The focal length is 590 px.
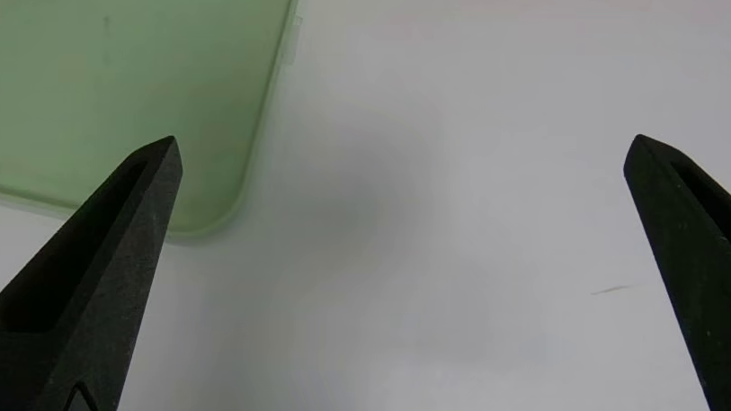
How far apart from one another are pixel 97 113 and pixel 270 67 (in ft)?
0.33

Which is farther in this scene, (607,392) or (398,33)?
(398,33)

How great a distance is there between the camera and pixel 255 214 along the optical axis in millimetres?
313

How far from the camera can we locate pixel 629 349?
0.999ft

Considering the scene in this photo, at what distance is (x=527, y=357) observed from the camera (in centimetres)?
30.2

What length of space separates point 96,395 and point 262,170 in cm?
24.4

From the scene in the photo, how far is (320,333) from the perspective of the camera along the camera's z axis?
0.30 metres

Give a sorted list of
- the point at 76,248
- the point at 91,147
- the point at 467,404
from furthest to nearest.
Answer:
the point at 91,147 > the point at 467,404 > the point at 76,248

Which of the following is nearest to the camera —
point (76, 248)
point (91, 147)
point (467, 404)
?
point (76, 248)

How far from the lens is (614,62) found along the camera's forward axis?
337 millimetres

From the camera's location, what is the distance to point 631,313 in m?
0.31

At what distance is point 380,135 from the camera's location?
32.4cm

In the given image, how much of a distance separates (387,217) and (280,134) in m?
0.07

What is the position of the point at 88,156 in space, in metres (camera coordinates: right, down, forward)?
(-0.153, -0.027, 0.316)

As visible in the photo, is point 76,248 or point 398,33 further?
point 398,33

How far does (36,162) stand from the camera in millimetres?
315

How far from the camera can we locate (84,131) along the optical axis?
0.32m

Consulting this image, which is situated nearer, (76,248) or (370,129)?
(76,248)

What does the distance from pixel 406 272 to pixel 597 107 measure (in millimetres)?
144

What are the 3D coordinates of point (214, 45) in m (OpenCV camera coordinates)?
(-0.087, -0.093, 0.331)

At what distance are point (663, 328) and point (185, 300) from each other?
9.75 inches

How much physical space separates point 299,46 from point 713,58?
0.790 feet

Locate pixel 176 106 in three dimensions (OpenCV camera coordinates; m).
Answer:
(-0.106, -0.056, 0.323)
